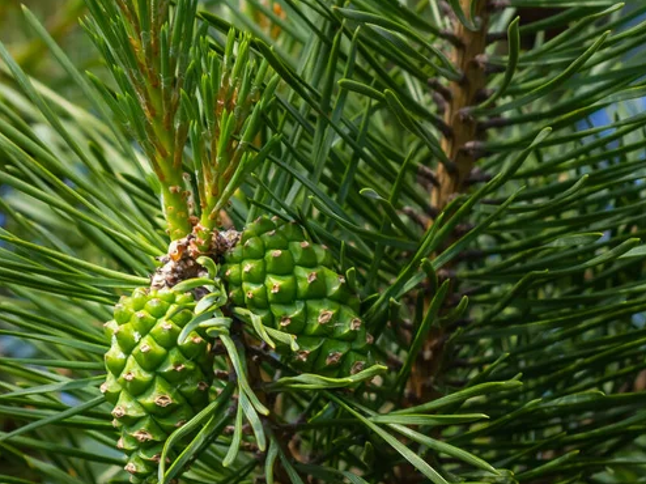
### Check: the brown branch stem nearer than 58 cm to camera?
Yes.

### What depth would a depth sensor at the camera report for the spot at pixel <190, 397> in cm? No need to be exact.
Roughly 28 cm.

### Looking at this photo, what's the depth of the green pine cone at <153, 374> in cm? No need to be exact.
Roughly 28 cm.

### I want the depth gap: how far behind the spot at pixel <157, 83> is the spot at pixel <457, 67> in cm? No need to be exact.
Roughly 5 cm.

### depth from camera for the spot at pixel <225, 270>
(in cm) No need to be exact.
Roughly 29 cm.

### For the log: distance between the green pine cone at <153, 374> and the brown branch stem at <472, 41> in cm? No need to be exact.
Roughly 10 cm.

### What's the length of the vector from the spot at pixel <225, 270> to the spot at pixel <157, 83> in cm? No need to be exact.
Roughly 4 cm.

